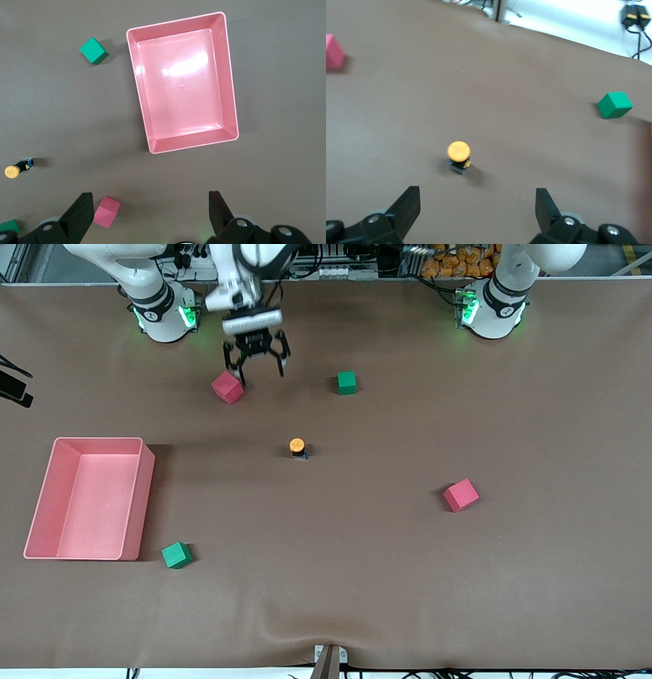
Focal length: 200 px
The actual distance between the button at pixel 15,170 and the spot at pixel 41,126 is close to 146 millimetres.
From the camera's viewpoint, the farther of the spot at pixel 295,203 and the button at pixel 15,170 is the spot at pixel 295,203.
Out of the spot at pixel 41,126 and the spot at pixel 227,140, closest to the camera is the spot at pixel 227,140.
